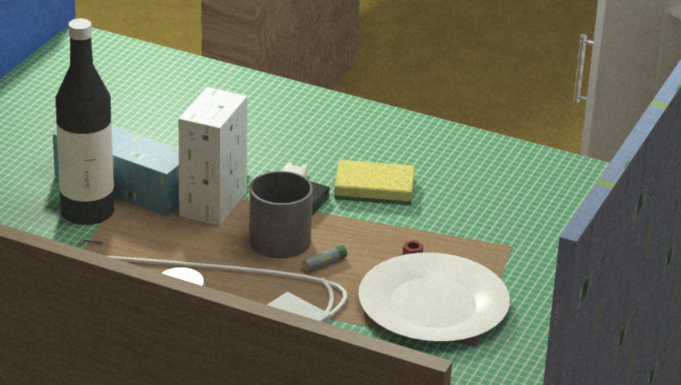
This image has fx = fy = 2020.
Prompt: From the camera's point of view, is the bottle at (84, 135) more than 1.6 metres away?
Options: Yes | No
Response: Yes

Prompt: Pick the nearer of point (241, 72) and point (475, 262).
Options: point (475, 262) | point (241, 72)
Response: point (475, 262)

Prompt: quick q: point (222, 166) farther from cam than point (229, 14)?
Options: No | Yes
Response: No

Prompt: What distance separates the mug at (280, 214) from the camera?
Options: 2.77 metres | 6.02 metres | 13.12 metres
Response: 2.77 metres

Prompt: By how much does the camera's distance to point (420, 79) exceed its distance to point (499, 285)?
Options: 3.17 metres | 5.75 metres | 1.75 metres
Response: 1.75 metres

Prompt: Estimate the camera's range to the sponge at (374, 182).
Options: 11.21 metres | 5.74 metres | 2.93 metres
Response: 2.93 metres

